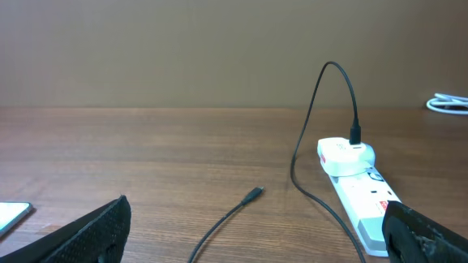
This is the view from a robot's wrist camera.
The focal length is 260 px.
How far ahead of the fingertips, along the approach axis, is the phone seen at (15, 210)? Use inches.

Roughly 7 inches.

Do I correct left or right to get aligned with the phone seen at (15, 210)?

I'd say left.

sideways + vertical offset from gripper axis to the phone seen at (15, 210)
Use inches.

Move the gripper 13 inches to the left and 7 inches down.

